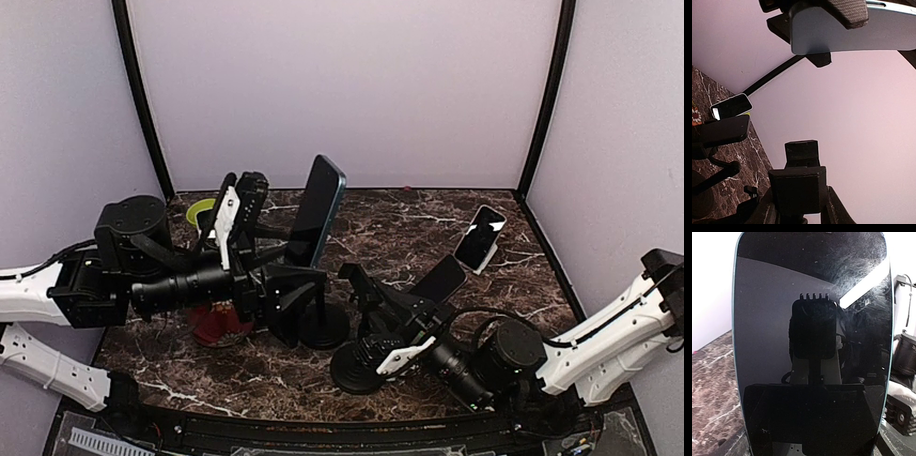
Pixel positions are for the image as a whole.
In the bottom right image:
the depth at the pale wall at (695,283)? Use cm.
56.0 cm.
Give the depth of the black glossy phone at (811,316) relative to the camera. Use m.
0.061 m.
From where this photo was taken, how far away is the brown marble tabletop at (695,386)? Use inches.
18.9 in.
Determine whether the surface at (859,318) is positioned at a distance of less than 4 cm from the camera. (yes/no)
No.
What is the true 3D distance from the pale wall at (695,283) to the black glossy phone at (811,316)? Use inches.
29.1 in.
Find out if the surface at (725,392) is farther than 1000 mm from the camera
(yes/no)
No.
